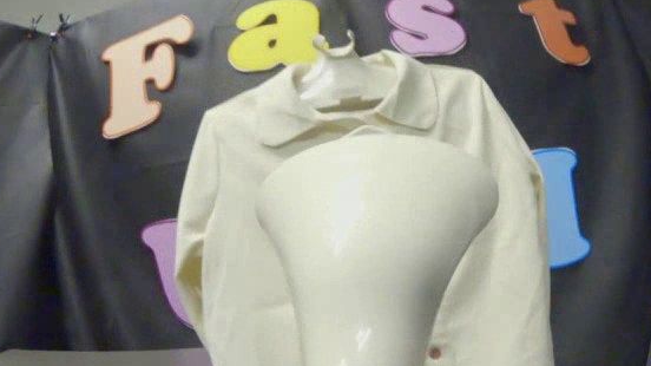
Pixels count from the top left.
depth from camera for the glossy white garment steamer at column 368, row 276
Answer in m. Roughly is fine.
It's about 0.11 m away.

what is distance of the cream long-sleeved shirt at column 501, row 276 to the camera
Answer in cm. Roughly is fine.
39 cm or so.

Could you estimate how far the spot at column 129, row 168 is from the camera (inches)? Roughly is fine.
It's roughly 31 in from the lens.

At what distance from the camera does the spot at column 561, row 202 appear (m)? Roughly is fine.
Roughly 0.76 m.

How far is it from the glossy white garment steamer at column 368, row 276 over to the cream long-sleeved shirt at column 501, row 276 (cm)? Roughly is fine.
34 cm

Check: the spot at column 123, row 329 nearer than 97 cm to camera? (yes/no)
Yes.

